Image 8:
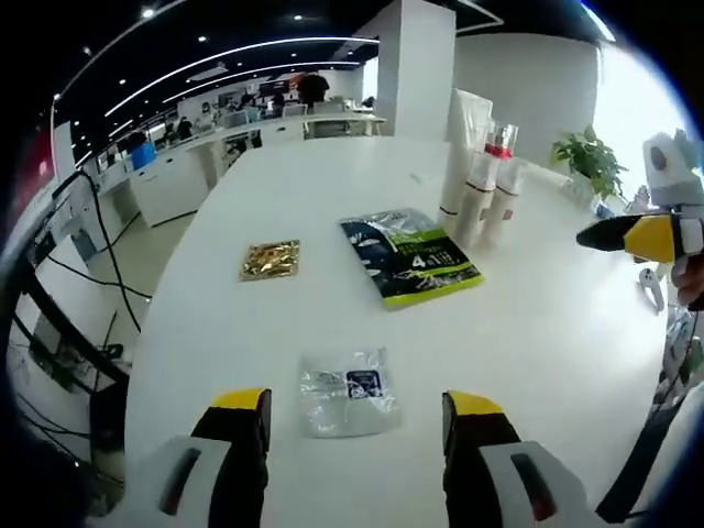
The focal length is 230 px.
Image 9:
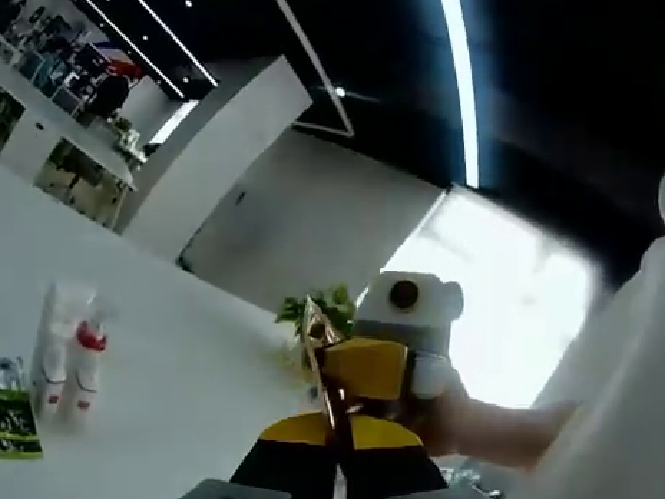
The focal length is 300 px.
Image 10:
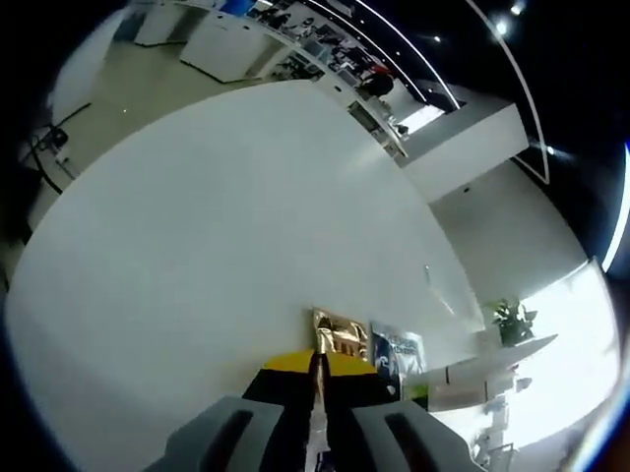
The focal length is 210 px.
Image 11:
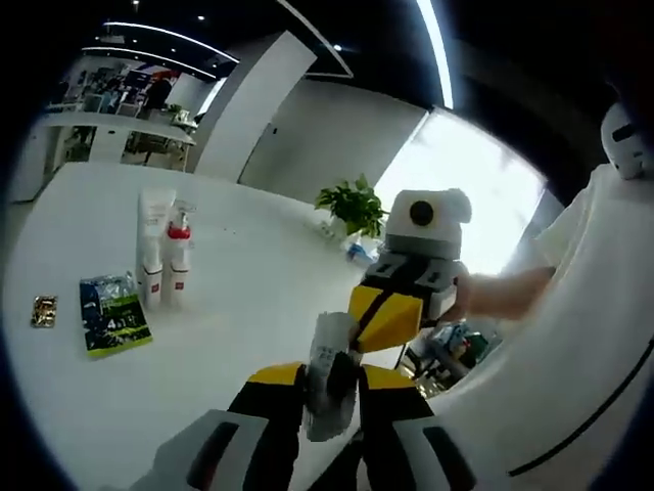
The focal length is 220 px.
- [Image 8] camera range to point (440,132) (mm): 2230
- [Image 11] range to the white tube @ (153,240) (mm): 221
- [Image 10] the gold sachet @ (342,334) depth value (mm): 147
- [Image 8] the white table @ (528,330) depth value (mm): 176
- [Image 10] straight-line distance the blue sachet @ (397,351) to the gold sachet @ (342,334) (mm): 93
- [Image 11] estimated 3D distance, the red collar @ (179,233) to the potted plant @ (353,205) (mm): 890
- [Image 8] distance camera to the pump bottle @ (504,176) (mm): 207
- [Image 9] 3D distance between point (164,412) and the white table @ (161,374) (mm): 109
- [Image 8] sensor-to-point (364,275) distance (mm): 222
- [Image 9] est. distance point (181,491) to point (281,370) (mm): 757
